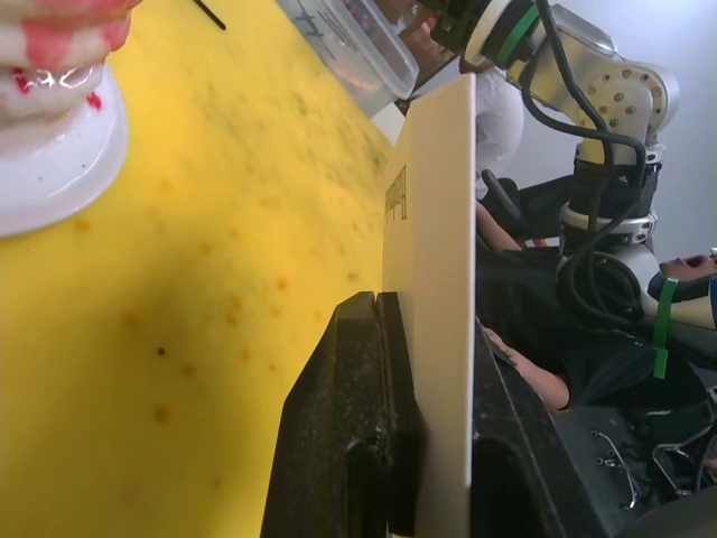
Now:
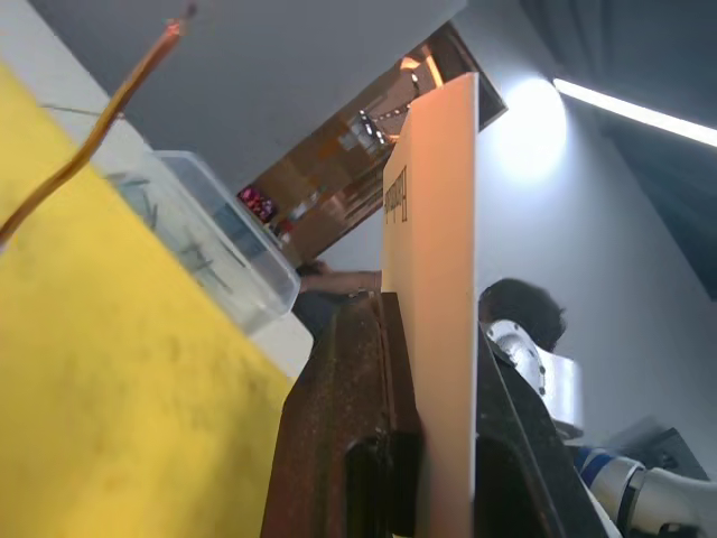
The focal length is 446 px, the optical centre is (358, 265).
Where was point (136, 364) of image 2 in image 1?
[270, 107]
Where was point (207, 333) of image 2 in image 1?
[330, 102]
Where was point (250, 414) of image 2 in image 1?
[377, 183]
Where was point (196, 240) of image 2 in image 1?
[307, 9]
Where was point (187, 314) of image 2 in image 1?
[309, 79]
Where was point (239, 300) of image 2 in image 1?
[351, 78]
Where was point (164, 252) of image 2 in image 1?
[279, 15]
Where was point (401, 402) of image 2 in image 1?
on the gripper
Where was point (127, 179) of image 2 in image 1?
out of view
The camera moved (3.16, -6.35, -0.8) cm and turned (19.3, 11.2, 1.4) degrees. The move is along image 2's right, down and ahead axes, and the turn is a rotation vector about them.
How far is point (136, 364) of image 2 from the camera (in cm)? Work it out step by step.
Match in image 1: (270, 107)
Lens distortion: small
Without the rotation = (270, 107) rotated by (-19.3, -11.2, -1.4) degrees = (180, 263)
Shift in y = 263 - 364 = -101 px
Pixels from centre = 263 - 265 = -2 px
Depth = (focal length × move down - pixels from centre × move ahead) / shift = (446 × (-6.35) - (-2) × (-0.8)) / (-101) = (-2832.1 - 1.6) / (-101) = -2833.7 / (-101) = 28.1 cm
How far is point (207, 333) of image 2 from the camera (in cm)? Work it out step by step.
Match in image 1: (330, 102)
Lens distortion: small
Without the rotation = (330, 102) rotated by (-19.3, -11.2, -1.4) degrees = (242, 259)
Shift in y = 259 - 333 = -74 px
Pixels from centre = 259 - 265 = -6 px
Depth = (focal length × move down - pixels from centre × move ahead) / shift = (446 × (-6.35) - (-6) × (-0.8)) / (-74) = (-2832.1 - 4.8) / (-74) = -2836.9 / (-74) = 38.3 cm
